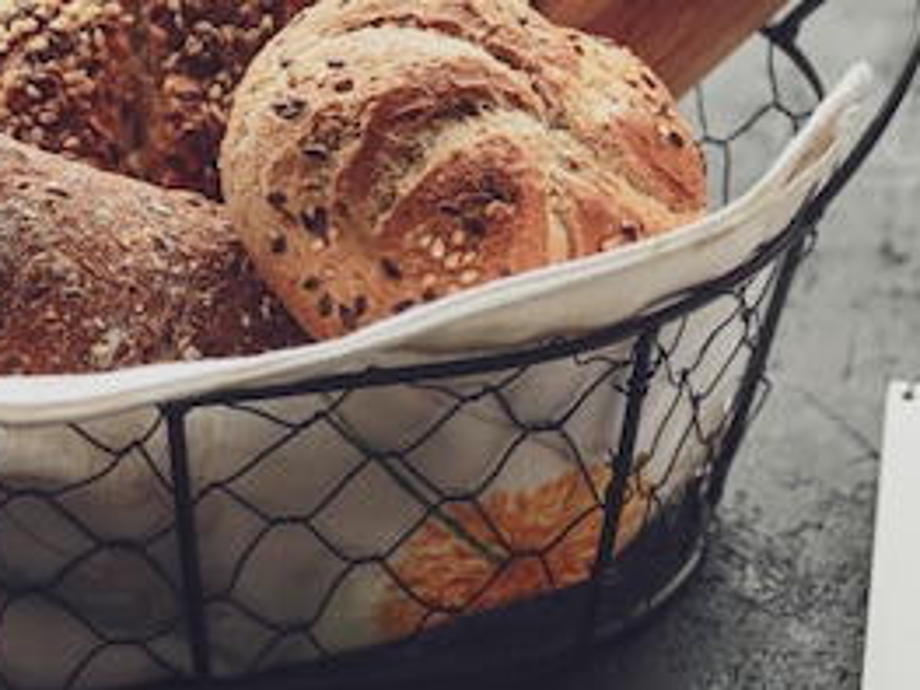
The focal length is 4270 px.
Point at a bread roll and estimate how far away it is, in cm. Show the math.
Pixel: (442, 148)
Edges: (222, 169), (687, 127)
Apparent size = √((687 - 222)² + (169 - 127)²) = 467 px
Physical size ≈ 9.1 cm
Distance from the camera = focal length × physical size / apparent size = 4270 × 9.1 / 467 = 83.2 cm
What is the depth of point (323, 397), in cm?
83.0
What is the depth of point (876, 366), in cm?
100.1
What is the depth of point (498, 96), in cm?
84.3
